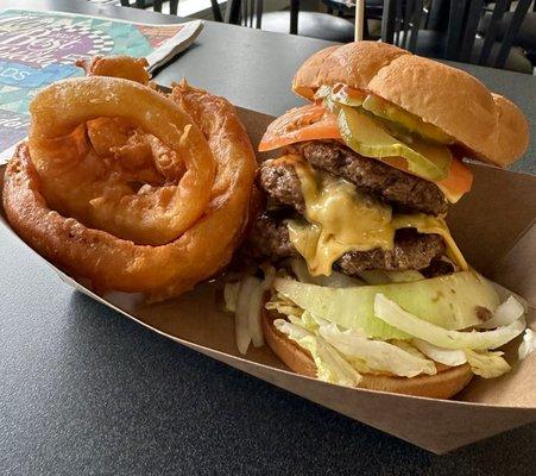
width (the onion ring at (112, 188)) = 4 inches
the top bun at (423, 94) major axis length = 4 inches
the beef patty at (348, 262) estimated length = 4 inches
